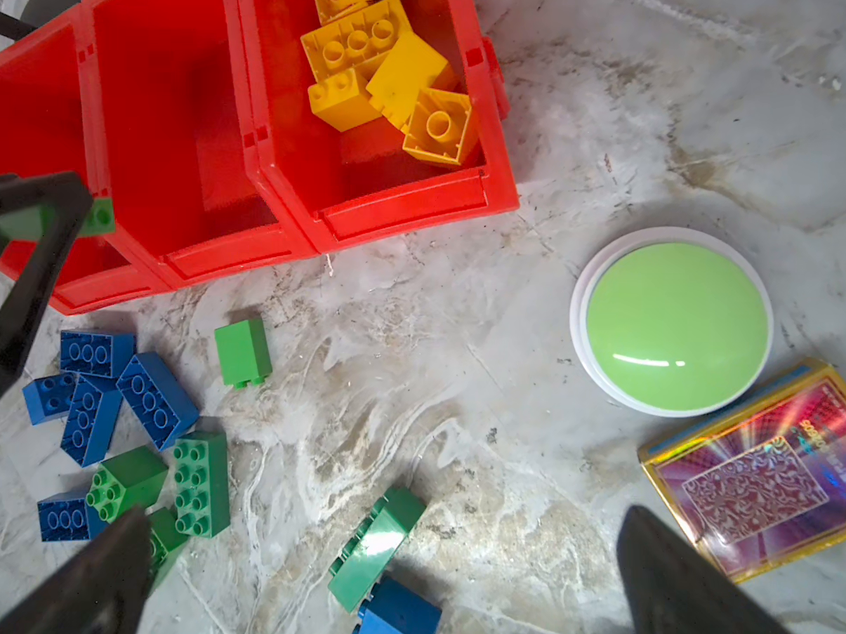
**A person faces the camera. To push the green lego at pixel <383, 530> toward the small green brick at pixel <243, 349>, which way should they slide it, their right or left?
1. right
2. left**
1.

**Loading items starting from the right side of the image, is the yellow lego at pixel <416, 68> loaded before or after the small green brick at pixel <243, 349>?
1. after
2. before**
2.

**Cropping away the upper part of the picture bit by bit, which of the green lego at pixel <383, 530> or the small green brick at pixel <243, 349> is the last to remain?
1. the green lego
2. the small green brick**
1.

